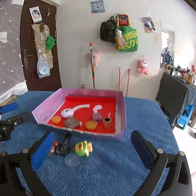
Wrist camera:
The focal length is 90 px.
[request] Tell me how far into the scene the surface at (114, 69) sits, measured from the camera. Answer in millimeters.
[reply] Approx. 1394 millimeters.
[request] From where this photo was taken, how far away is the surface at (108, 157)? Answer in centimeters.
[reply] Approx. 20.6 centimeters.
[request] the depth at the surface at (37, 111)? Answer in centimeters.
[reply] Approx. 29.7 centimeters.
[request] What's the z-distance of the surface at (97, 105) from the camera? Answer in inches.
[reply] Approx. 16.6 inches.
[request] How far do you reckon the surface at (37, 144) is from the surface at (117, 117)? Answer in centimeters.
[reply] Approx. 31.8 centimeters.
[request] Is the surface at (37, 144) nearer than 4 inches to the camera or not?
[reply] Yes.
